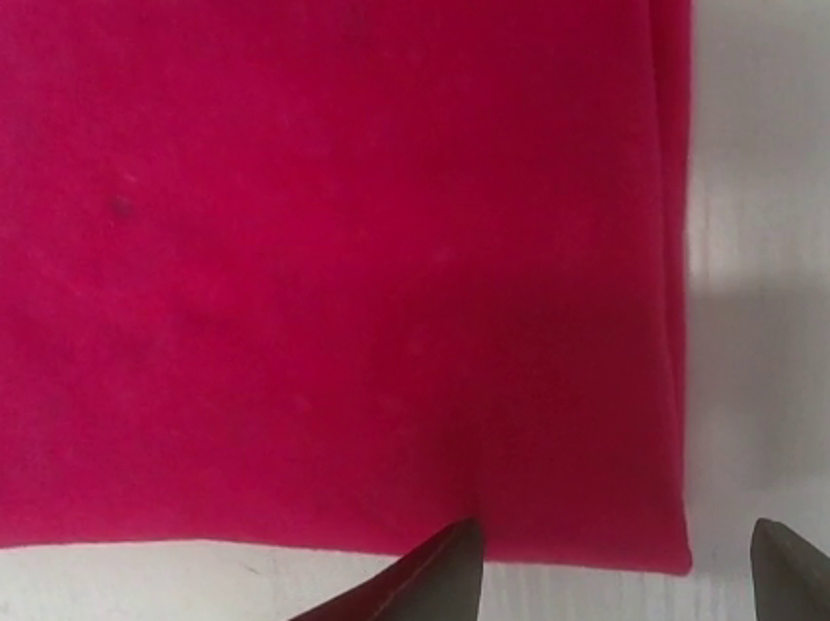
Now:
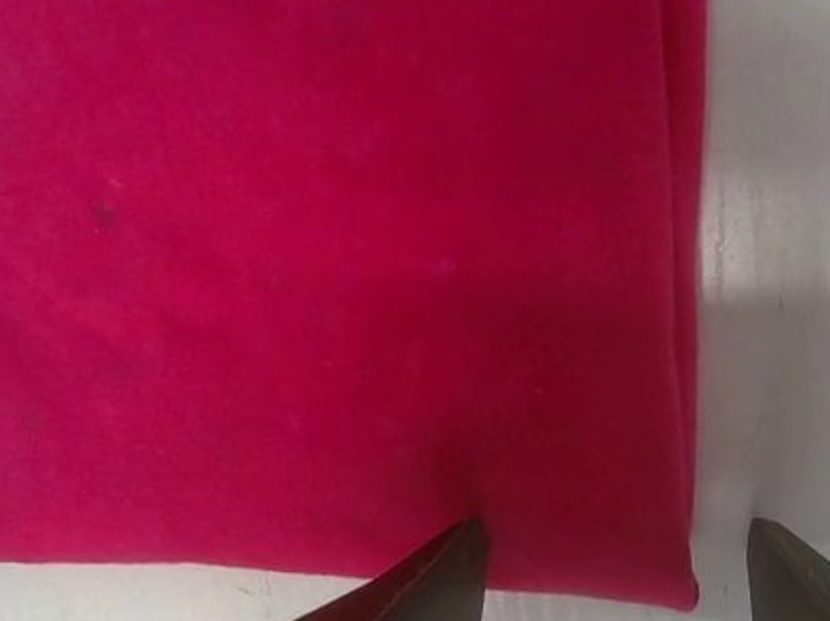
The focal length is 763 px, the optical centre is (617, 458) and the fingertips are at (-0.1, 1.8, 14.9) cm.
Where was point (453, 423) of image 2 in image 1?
[457, 403]
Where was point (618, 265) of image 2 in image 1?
[611, 254]
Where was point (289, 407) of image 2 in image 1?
[296, 390]
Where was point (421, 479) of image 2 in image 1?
[427, 457]
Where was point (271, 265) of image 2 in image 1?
[279, 256]
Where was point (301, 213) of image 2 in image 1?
[309, 205]
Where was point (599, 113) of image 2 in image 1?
[592, 111]
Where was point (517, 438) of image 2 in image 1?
[518, 416]
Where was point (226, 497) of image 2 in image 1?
[239, 478]
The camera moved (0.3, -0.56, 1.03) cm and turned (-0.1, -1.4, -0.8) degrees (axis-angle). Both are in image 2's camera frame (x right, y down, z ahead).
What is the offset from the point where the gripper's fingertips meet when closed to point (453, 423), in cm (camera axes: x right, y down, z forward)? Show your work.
Same point in image 1: (457, 403)
Lens distortion: small
With the camera's turn undone = (457, 403) rotated by (0.1, 1.4, 0.8) degrees = (477, 400)
Disparity in x = 477 − 453 = 24 px
Pixels from centre = 477 − 617 = -140 px
Depth = (focal length × move right − pixels from centre × move ahead) / disparity = (763 × 0.3 − (-140) × 1.03) / 24 = (228.9 − (-144.2)) / 24 = 373.1 / 24 = 15.5 cm
Right of the camera = (x − centre x) × depth / focal length = (453 − 617) × 15.5 / 763 = -3.3 cm
Down from the camera = (y − centre y) × depth / focal length = (423 − 458) × 15.5 / 763 = -0.7 cm
Offset = (right, down, depth) − fingertips = (-3.3, -0.7, 15.5) − (-0.1, 1.8, 14.9) = (-3.2, -2.5, 0.6) cm
Between the fingers? no
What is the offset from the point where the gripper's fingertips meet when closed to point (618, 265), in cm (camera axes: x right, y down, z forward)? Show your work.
Same point in image 1: (611, 254)
Lens distortion: small
With the camera's turn undone = (611, 254) rotated by (0.1, 1.4, 0.8) degrees = (633, 253)
Disparity in x = 633 − 618 = 15 px
Pixels from centre = 633 − 617 = 16 px
Depth = (focal length × move right − pixels from centre × move ahead) / disparity = (763 × 0.3 − 16 × 1.03) / 15 = (228.9 − 16.48) / 15 = 212.42 / 15 = 14.2 cm
Right of the camera = (x − centre x) × depth / focal length = (618 − 617) × 14.2 / 763 = 0.0 cm
Down from the camera = (y − centre y) × depth / focal length = (265 − 458) × 14.2 / 763 = -3.6 cm
Offset = (right, down, depth) − fingertips = (0.0, -3.6, 14.2) − (-0.1, 1.8, 14.9) = (0.1, -5.4, -0.7) cm
Between the fingers? no
